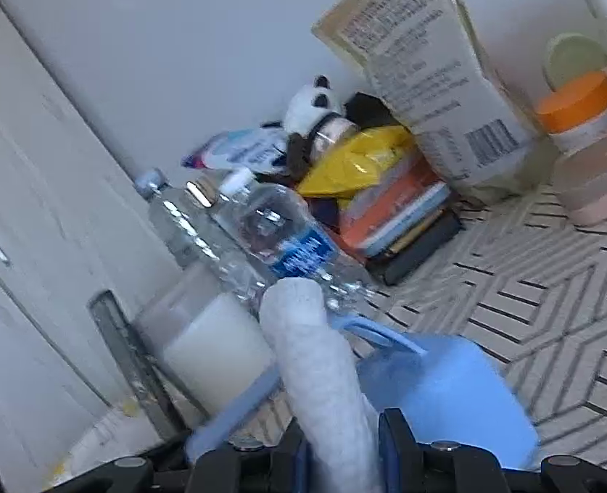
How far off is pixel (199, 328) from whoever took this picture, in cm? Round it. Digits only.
41
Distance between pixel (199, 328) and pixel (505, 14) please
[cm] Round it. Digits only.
38
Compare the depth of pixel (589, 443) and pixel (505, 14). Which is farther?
pixel (505, 14)
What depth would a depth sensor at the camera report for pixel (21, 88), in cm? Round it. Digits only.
102
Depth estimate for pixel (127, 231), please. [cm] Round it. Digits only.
111
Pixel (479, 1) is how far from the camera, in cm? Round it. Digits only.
45
